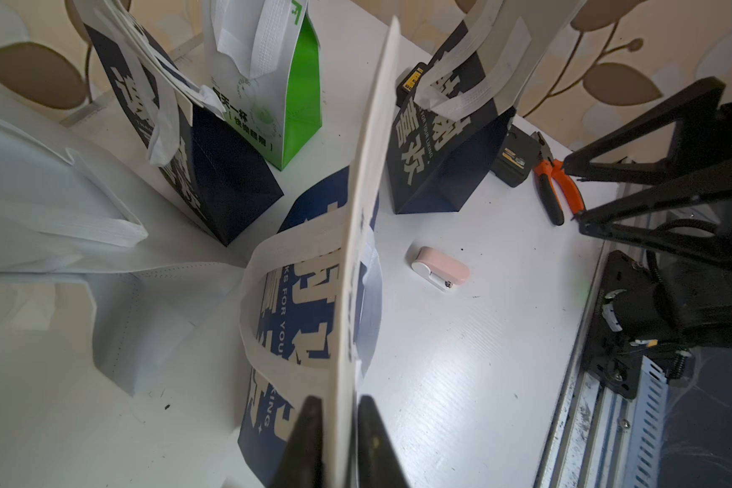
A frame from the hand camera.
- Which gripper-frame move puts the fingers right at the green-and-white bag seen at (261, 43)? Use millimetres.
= 74 left, 133 up and 260 forward
